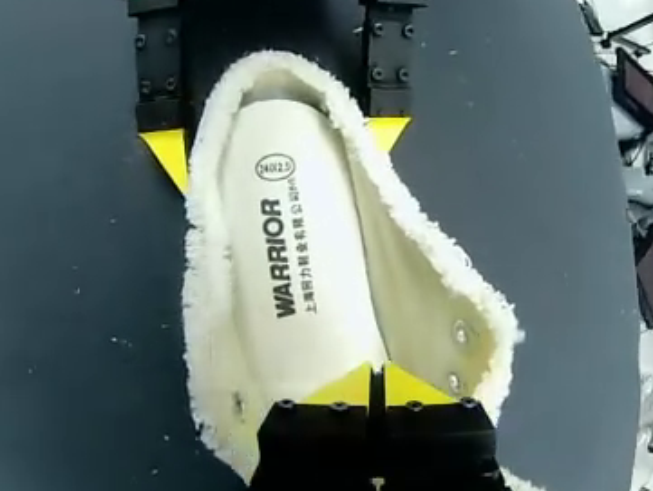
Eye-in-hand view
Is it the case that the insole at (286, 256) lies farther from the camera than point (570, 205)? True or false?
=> false
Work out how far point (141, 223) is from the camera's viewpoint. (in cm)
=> 17.4 centimetres or so.
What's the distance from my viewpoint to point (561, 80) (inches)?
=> The camera is 8.8 inches from point (561, 80).
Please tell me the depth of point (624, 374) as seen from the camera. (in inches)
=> It's roughly 9.3 inches from the lens.
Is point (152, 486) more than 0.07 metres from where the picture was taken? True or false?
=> true
